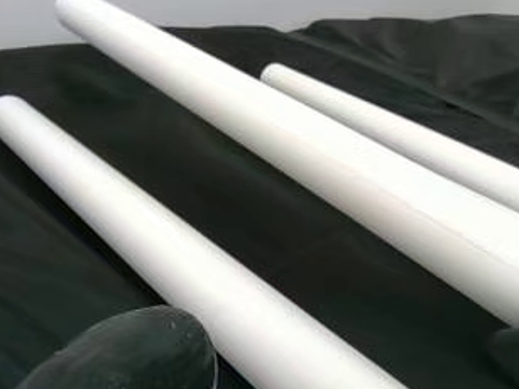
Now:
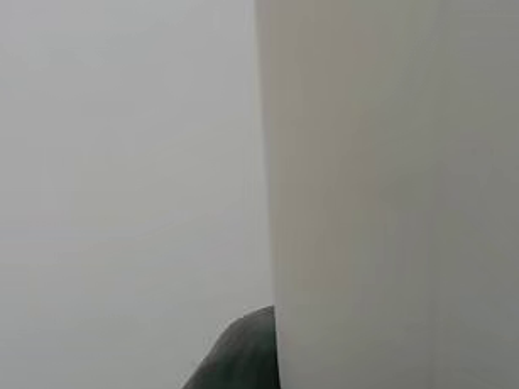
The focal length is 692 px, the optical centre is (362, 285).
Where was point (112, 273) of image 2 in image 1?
out of view
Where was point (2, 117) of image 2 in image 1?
out of view
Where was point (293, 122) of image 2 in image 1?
moved
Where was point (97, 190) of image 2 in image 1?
out of view
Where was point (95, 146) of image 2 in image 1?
out of view
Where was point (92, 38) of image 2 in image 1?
out of view
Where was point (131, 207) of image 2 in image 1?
out of view
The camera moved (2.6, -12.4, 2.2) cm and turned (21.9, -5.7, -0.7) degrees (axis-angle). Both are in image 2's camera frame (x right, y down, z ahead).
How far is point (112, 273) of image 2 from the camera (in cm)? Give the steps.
Match in image 1: out of view, so can't triangulate
Depth ≈ 53.9 cm
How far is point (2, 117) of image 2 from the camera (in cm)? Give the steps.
Match in image 1: out of view, so can't triangulate
Depth ≈ 45.4 cm
